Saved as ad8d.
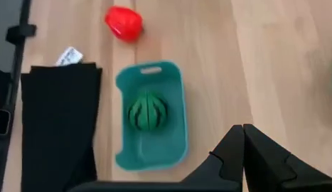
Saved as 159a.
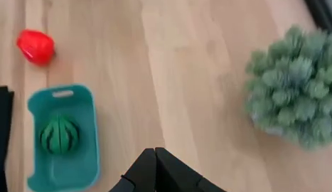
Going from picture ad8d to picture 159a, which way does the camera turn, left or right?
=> right
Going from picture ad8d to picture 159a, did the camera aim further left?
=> no
